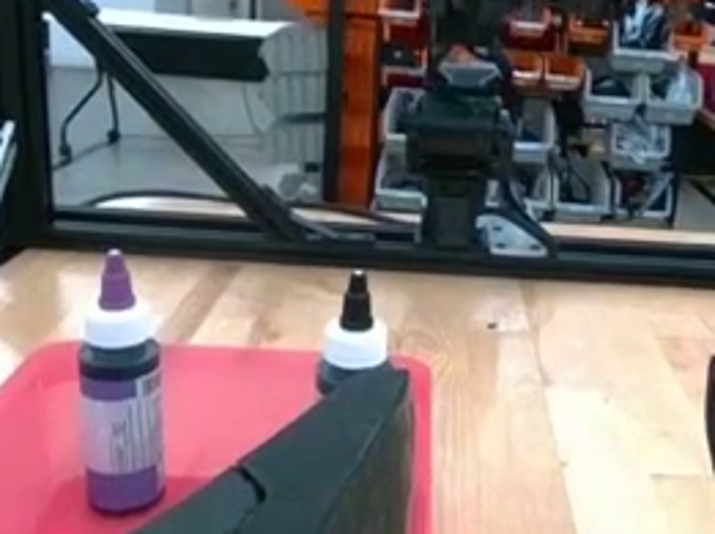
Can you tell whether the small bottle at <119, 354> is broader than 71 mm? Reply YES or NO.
NO
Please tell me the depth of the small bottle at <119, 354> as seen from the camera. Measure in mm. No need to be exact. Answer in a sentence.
I'd estimate 382 mm.
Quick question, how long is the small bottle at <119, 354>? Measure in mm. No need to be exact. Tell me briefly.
Looks like 118 mm.
